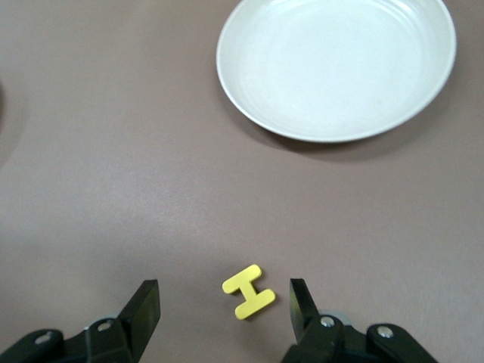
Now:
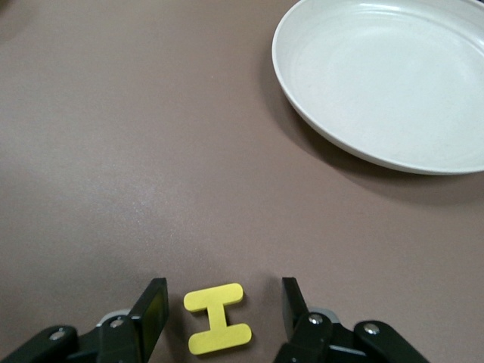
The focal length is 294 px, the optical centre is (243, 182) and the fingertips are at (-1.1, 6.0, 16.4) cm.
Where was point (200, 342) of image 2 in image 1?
[242, 310]
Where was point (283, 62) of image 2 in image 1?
[232, 78]
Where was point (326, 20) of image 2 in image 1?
[256, 24]
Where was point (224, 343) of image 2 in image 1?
[259, 306]
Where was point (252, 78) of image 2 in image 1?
[213, 99]
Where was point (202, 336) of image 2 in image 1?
[242, 306]
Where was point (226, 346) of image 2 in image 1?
[260, 307]
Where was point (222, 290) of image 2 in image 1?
[246, 272]
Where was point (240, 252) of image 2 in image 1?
[250, 242]
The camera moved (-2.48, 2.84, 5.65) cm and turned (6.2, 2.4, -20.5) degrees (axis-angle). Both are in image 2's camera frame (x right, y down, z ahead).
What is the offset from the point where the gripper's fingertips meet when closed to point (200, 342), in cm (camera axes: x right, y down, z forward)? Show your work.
In image 1: (242, 310)
Lens distortion: small
Without the rotation = (242, 310) rotated by (-6.2, -2.4, 20.5) degrees = (176, 338)
Shift in x = 176 - 200 = -24 px
Pixels from centre = 176 - 243 = -67 px
Depth = (focal length * move right - pixels from centre * move ahead) / shift = (294 * (-2.48) - (-67) * 5.65) / (-24) = (-729.12 - (-378.55)) / (-24) = -350.57 / (-24) = 14.6 cm
Right of the camera ≈ -2.2 cm
Down from the camera ≈ 8.1 cm
From the fingertips = (right, down, depth) - fingertips = (-2.2, 8.1, 14.6) - (-1.1, 6.0, 16.4) = (-1.1, 2.1, -1.8) cm
Between the fingers? no
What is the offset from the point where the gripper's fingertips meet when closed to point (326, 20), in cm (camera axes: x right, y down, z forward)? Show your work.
In image 1: (256, 24)
Lens distortion: small
Without the rotation = (256, 24) rotated by (-6.2, -2.4, 20.5) degrees = (290, 74)
Shift in y = 74 - 20 = 54 px
Pixels from centre = 74 - 182 = -108 px
Depth = (focal length * move down - pixels from centre * move ahead) / shift = (294 * 2.84 - (-108) * 5.65) / 54 = (834.96 - (-610.2)) / 54 = 1445.16 / 54 = 26.8 cm
Right of the camera ≈ 7.6 cm
Down from the camera ≈ -15.0 cm
From the fingertips = (right, down, depth) - fingertips = (7.6, -15.0, 26.8) - (-1.1, 6.0, 16.4) = (8.7, -21.0, 10.4) cm
Between the fingers? no
